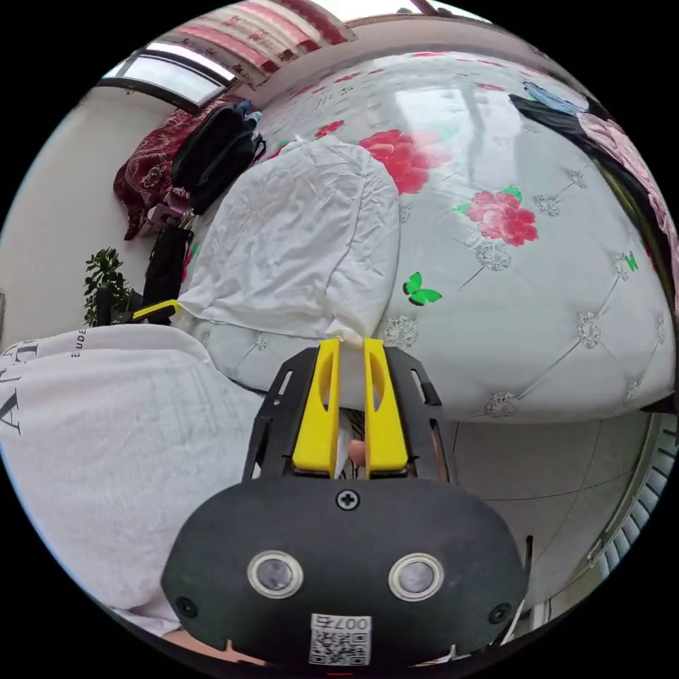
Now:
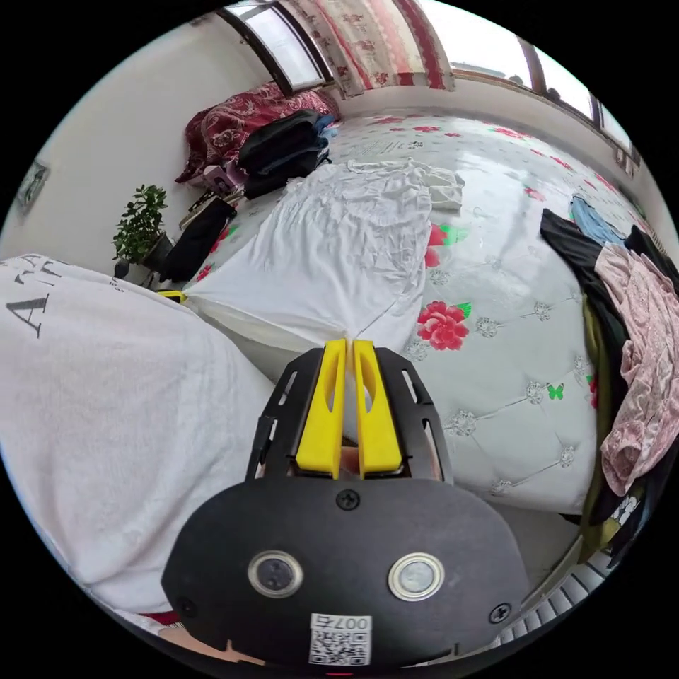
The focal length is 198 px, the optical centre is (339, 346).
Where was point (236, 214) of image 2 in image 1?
[193, 234]
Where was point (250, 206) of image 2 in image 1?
[204, 219]
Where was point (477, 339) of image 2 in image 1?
[547, 223]
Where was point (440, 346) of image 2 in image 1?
[518, 242]
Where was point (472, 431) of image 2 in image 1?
[598, 336]
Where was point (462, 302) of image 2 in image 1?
[505, 188]
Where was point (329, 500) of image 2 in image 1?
on the gripper
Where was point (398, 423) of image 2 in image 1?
on the gripper
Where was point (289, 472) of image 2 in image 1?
on the gripper
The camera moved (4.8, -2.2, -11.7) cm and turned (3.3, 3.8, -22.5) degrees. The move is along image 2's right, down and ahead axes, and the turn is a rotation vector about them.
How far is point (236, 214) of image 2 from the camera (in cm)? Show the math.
Match in image 1: (193, 234)
Lens distortion: too large to triangulate
Estimated depth ≈ 71.7 cm
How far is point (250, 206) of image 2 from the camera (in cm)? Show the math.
Match in image 1: (204, 219)
Lens distortion: too large to triangulate
Estimated depth ≈ 70.6 cm
